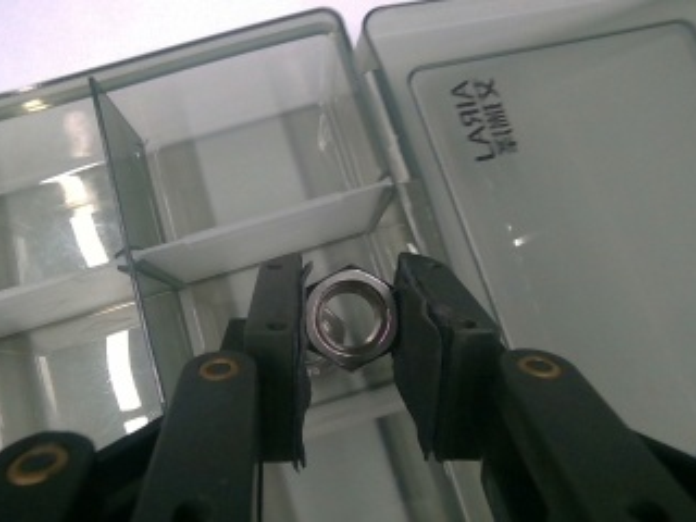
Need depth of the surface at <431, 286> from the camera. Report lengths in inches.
About 3.4 inches.
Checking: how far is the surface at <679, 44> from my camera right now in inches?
About 6.8 inches.
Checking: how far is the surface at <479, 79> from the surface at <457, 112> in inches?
About 0.6 inches.
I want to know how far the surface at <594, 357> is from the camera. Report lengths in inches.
About 5.9 inches.
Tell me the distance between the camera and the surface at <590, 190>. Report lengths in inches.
About 6.3 inches.
